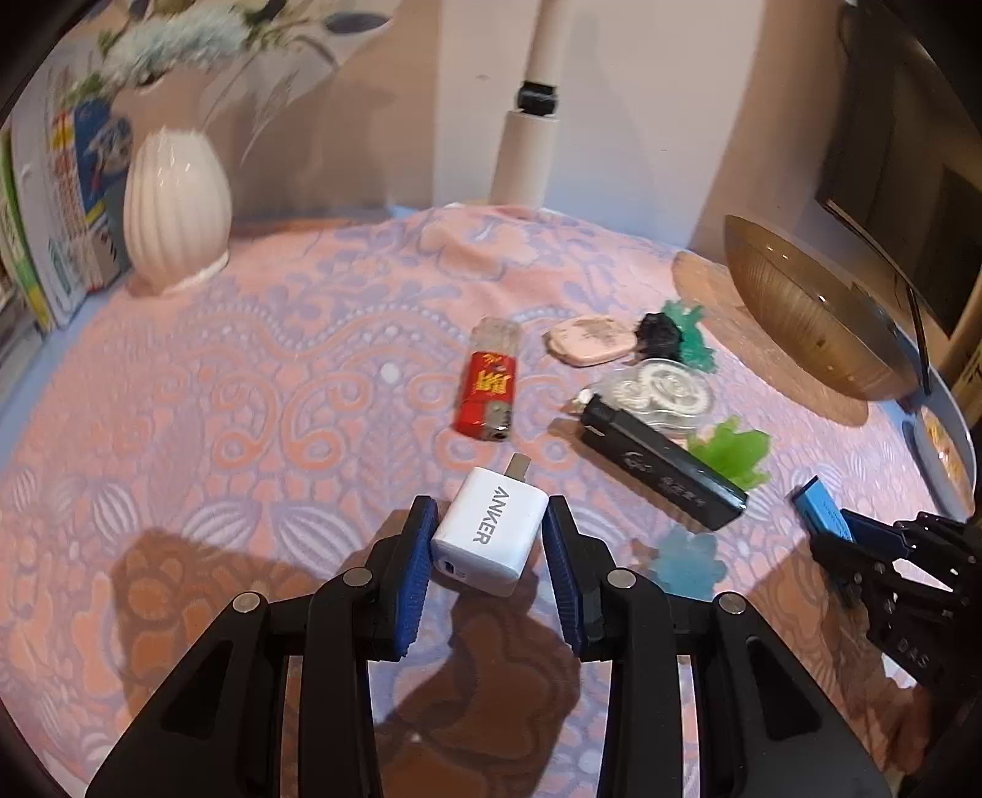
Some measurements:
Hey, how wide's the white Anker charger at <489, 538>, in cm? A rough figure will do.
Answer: About 3 cm
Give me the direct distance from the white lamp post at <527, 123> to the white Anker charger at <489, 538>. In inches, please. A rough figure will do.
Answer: About 12 in
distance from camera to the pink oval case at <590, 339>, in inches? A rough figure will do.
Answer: About 8 in
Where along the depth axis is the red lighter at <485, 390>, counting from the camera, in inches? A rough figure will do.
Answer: About 6 in
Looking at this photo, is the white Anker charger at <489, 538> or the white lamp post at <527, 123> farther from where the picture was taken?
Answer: The white lamp post
